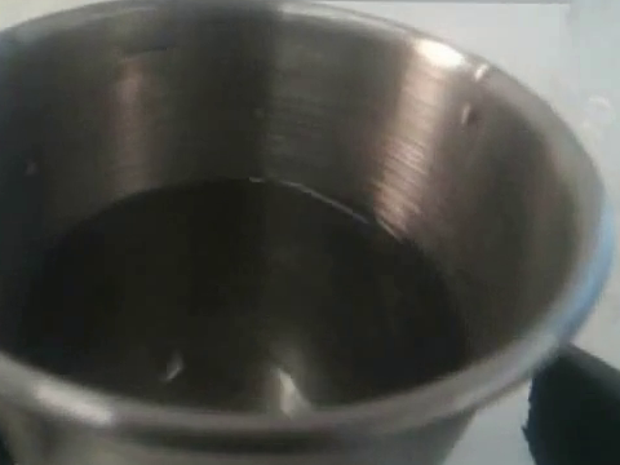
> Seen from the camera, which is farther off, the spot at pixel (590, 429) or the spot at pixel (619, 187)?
That would be the spot at pixel (619, 187).
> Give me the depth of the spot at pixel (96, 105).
Approximately 4.3 inches.
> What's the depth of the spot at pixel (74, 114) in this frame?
Around 4.2 inches.
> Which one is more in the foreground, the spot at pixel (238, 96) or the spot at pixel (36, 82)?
The spot at pixel (36, 82) is closer.
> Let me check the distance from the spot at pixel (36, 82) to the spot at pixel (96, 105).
I get 0.5 inches.
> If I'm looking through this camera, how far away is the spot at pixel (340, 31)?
Looks like 4.4 inches.
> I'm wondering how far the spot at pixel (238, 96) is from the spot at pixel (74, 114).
About 1.2 inches apart.
